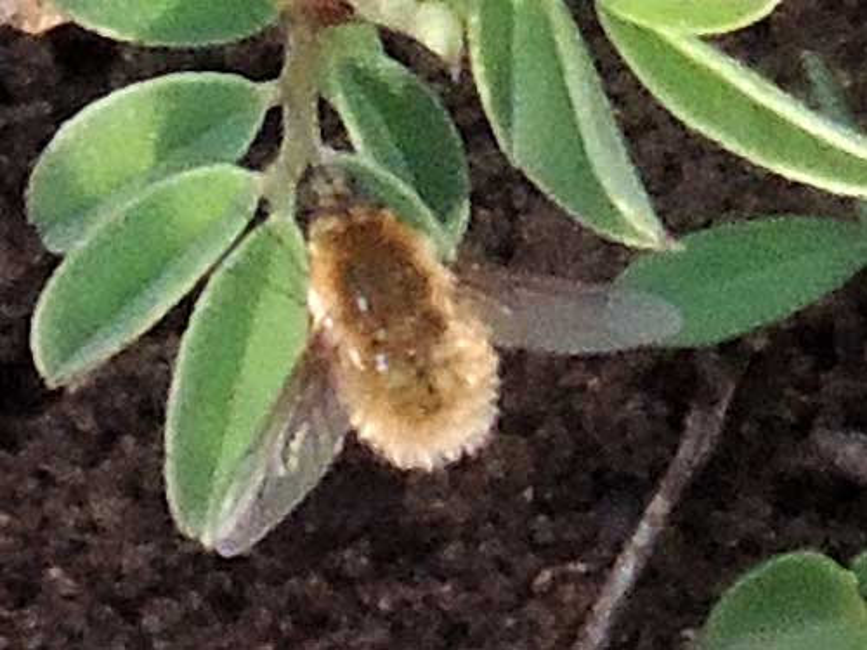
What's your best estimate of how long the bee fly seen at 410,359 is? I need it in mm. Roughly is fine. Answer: approx. 19 millimeters
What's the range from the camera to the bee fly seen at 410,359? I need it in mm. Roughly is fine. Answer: approx. 135 millimeters
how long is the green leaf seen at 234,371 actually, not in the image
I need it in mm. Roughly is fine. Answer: approx. 12 millimeters
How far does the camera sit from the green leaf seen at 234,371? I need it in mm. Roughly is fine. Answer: approx. 130 millimeters
